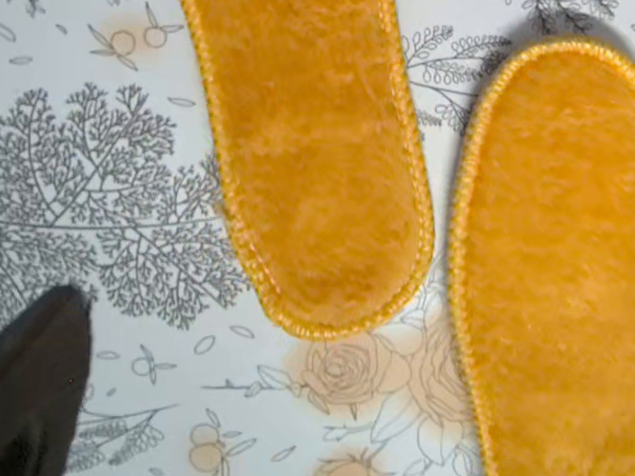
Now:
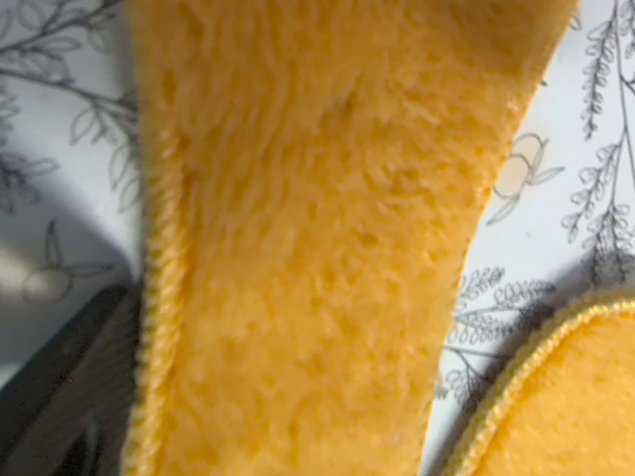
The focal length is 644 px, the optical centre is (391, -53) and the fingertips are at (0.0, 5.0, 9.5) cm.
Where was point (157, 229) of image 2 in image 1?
out of view
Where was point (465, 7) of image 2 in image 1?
out of view
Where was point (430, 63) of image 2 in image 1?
out of view
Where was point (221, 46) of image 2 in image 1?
out of view
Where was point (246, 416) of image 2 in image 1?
[261, 97]
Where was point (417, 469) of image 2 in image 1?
[419, 166]
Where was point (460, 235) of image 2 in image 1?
out of view
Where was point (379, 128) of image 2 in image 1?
out of view
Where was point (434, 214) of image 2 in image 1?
out of view
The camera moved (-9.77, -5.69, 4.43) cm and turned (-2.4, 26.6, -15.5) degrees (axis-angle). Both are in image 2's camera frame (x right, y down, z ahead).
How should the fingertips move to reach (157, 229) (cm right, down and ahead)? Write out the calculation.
Same point in image 1: out of view, so can't triangulate
Estimated depth ≈ 8.7 cm
Right of the camera ≈ -3.2 cm
Down from the camera ≈ 3.6 cm
From the fingertips = (right, down, depth) − fingertips = (-3.2, 3.6, 8.7) − (0.0, 5.0, 9.5) = (-3.2, -1.4, -0.8) cm
Between the fingers? maybe
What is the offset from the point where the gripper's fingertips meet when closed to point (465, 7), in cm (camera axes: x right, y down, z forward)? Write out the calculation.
Same point in image 1: out of view, so can't triangulate
Estimated depth ≈ 10.2 cm
Right of the camera = (x − centre x) × depth ÷ focal length = (465 − 391) × 10.2 ÷ 644 = 1.2 cm
Down from the camera = (y − centre y) × depth ÷ focal length = (7 − (-53)) × 10.2 ÷ 644 = 1.0 cm
From the fingertips = (right, down, depth) − fingertips = (1.2, 1.0, 10.2) − (0.0, 5.0, 9.5) = (1.2, -4.0, 0.7) cm
Between the fingers? no
